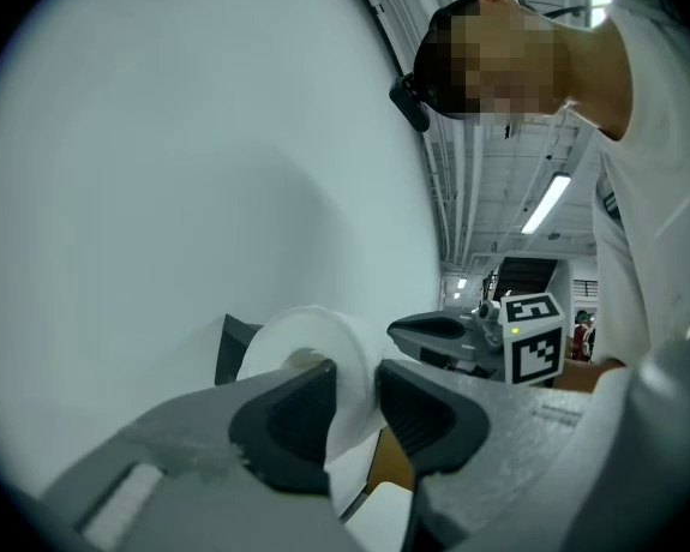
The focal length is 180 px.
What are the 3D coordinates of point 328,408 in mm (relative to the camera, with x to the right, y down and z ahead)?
(-10, 79, 95)

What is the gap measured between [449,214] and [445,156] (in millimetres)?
904

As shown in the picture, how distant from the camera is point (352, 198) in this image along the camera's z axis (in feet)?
1.396

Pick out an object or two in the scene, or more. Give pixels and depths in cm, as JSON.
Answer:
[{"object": "roll", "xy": [311, 342], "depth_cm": 10.8}]

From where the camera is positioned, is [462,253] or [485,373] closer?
[485,373]

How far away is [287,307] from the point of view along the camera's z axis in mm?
290

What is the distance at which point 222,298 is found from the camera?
20.0 cm

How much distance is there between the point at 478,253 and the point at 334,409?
11.836 feet

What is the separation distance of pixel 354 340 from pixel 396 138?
95.7 centimetres

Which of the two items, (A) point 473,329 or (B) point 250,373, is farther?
(A) point 473,329

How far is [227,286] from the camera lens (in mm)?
204

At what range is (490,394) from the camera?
0.053m

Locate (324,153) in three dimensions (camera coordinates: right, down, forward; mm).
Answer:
(-43, -251, 322)

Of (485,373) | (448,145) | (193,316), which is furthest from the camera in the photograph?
(448,145)

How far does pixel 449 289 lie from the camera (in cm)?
446.3

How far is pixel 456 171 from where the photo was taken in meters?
1.326

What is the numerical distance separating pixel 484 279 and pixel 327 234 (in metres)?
4.736

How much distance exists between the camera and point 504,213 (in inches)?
74.33
